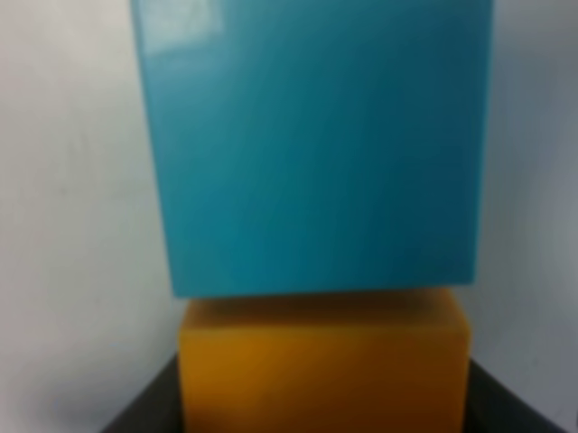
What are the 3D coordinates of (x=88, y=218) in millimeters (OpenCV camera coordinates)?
(-43, 0, 117)

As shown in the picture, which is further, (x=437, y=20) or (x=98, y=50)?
(x=98, y=50)

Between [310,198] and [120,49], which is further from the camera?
[120,49]

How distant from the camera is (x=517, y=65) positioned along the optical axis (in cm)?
10.4

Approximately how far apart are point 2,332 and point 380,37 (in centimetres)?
10.5

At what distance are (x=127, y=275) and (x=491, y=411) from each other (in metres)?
0.080

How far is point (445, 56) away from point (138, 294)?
8.3 centimetres

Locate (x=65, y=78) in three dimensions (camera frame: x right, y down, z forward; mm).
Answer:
(-44, -27, 107)

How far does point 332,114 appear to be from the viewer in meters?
0.075

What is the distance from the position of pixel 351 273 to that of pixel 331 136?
0.069 feet

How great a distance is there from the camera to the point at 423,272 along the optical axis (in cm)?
8.3

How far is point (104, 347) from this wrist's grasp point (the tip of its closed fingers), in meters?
0.046

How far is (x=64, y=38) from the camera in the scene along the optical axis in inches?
4.14

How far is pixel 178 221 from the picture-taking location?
0.079m

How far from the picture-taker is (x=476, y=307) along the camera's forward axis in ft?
0.411

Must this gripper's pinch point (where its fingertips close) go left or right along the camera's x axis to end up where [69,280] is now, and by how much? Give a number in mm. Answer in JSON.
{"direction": "left", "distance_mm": 51}

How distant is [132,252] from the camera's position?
4.71 inches

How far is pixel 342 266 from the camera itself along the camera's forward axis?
8.2 cm

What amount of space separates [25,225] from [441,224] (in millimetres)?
86

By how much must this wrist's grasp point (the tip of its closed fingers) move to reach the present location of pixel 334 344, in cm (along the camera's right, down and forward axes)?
(0.5, -0.9, -2.9)

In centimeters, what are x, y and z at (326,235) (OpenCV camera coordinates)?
(0.5, 0.3, 8.1)

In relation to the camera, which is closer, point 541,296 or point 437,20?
point 437,20

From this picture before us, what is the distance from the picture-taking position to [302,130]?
2.97 inches

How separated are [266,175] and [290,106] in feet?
0.033
